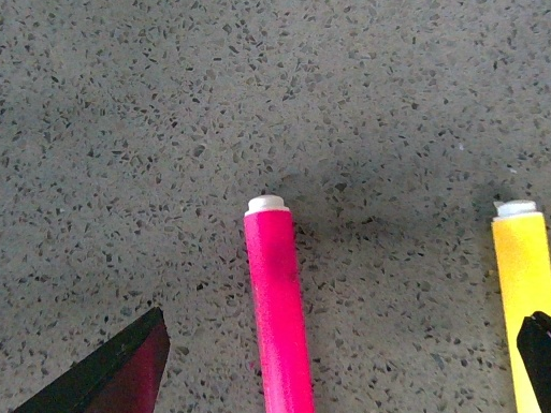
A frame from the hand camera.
extra camera distance the spot at 269,19 compared to the spot at 269,393	3 centimetres
extra camera distance the spot at 84,314 compared to the spot at 132,396	6 centimetres
Distance (the spot at 41,76, the spot at 385,149)	13 centimetres
depth at the spot at 41,76	16 centimetres
lens-to-spot at 169,309 distance	15 centimetres
the spot at 385,149 camera range	15 centimetres
